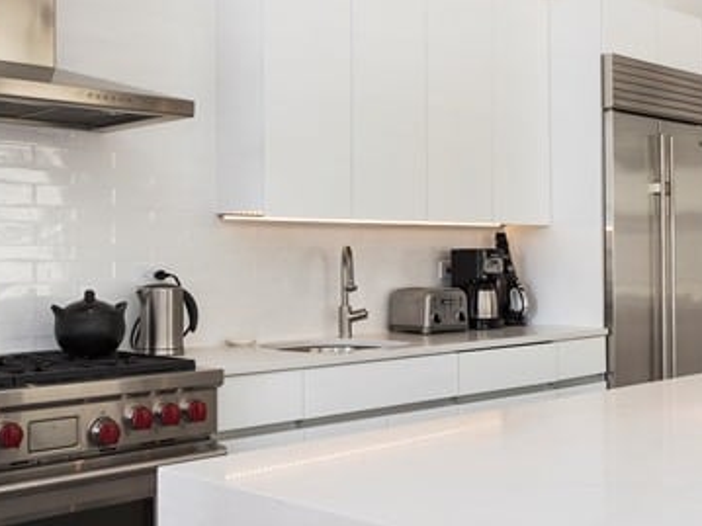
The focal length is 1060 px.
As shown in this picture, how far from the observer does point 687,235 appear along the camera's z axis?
496 centimetres

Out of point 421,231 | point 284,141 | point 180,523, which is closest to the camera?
point 180,523

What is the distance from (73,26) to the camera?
11.6 feet

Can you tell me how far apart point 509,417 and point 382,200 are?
195cm

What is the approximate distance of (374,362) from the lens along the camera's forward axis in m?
3.64

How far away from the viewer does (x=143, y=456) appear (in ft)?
9.85

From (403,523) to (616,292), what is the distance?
339 cm

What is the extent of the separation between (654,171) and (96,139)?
252cm

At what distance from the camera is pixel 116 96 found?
10.2 feet

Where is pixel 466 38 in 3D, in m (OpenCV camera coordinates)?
(0.48, -0.93, 4.38)

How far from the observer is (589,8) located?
4651mm

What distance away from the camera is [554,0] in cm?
477

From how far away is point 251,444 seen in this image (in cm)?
334

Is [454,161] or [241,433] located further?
[454,161]

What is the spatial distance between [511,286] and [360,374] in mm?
1385

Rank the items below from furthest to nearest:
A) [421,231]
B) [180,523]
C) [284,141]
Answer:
[421,231], [284,141], [180,523]

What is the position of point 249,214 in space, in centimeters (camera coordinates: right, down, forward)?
(-35, -17, 377)

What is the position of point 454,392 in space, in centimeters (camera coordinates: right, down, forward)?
(38, 48, 391)

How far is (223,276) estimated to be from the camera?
3.91 meters

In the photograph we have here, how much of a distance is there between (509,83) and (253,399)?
2.02 m

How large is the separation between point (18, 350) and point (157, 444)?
653 mm

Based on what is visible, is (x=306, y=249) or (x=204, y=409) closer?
(x=204, y=409)

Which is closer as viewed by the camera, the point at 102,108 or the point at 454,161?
the point at 102,108
